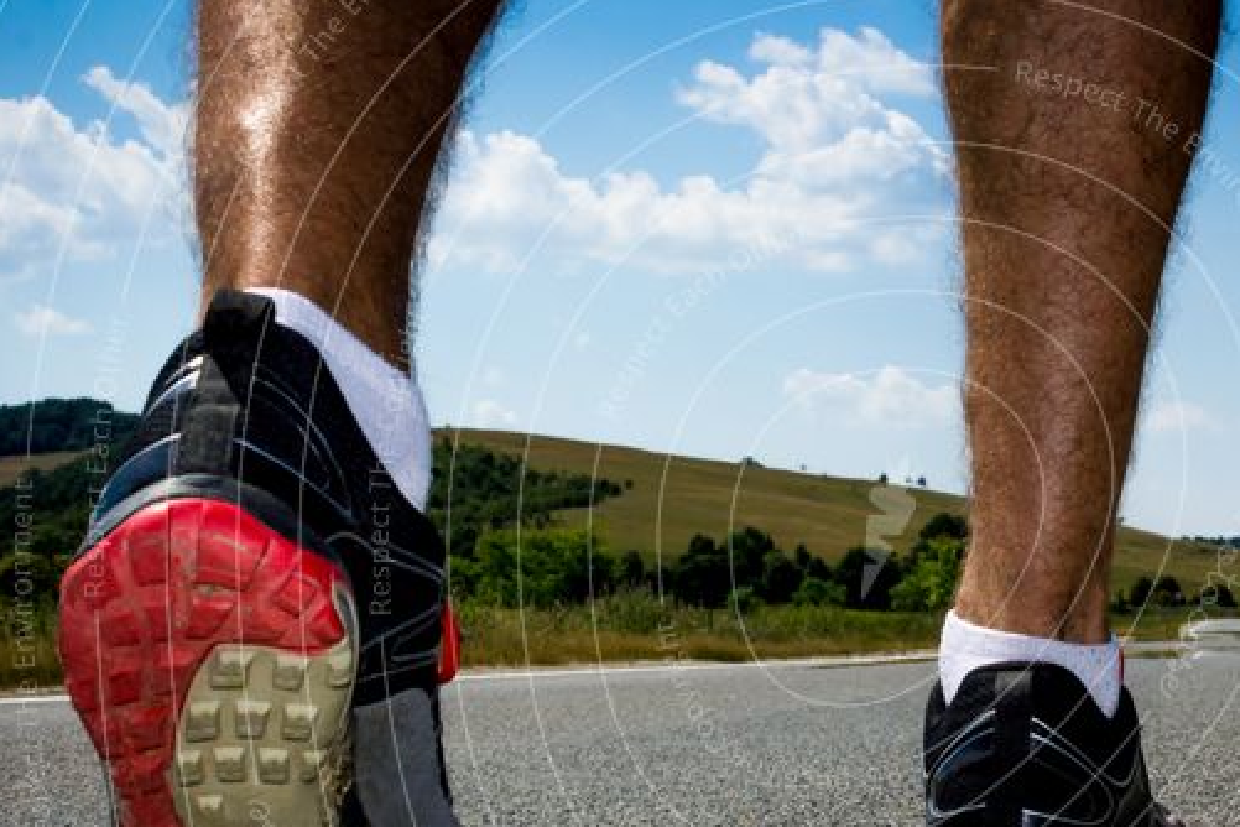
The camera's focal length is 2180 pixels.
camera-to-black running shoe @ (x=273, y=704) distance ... 703 millimeters
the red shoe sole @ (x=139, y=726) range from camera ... 706 millimeters
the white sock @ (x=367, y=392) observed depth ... 772 millimeters
